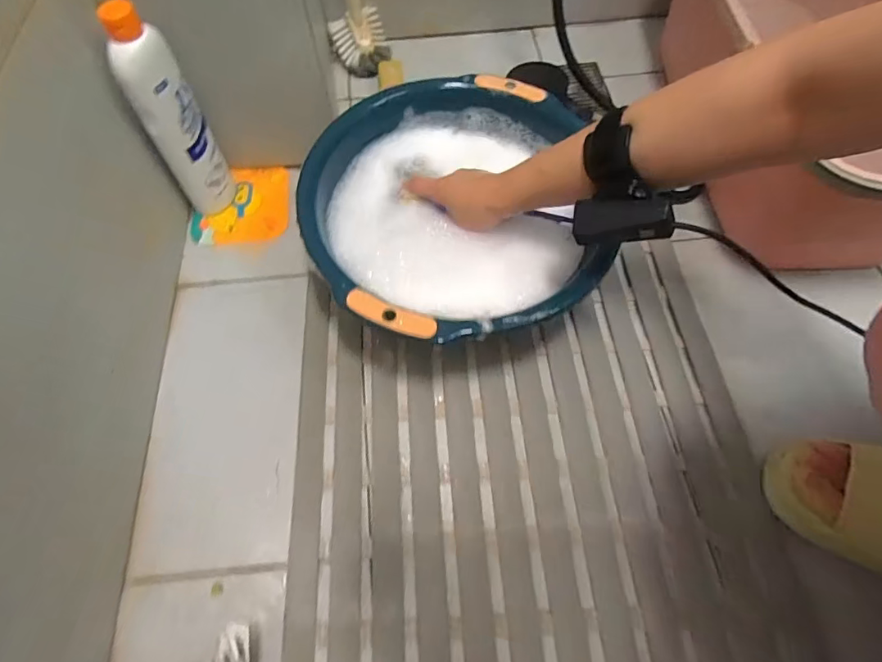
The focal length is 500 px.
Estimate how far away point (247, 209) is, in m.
0.657
